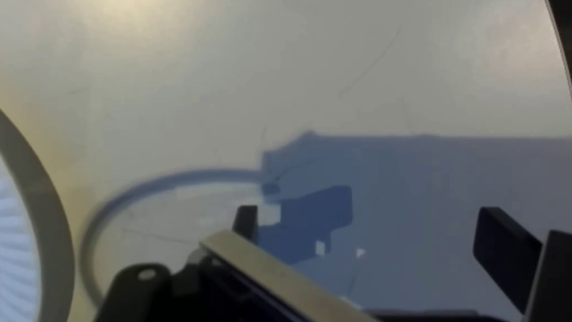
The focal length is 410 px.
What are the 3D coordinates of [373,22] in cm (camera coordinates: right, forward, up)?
(4.1, 19.0, 6.5)

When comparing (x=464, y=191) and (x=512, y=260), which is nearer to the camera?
(x=512, y=260)

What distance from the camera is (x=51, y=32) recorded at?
0.610 ft

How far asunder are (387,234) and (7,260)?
194mm

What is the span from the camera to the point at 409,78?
197 mm

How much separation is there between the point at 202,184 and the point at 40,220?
77mm

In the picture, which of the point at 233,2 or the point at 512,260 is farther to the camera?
the point at 233,2

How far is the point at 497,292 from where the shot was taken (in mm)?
227

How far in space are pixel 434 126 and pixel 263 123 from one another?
0.281 ft

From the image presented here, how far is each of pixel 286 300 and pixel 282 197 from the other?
123 mm

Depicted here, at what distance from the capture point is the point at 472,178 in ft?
0.69

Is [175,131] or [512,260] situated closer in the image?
[512,260]

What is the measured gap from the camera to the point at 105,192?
205mm

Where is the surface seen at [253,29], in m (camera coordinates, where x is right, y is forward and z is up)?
(-0.015, 0.189, 0.061)

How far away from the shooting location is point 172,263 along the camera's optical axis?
21.6 cm

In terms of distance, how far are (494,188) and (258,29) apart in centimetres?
14.5

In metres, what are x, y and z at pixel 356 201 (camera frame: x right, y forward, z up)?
(0.037, 0.212, -0.021)

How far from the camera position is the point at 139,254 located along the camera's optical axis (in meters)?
0.21

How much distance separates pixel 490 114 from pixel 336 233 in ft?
0.32

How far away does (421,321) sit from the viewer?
0.303 feet

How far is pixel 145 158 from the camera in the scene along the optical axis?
0.663 ft
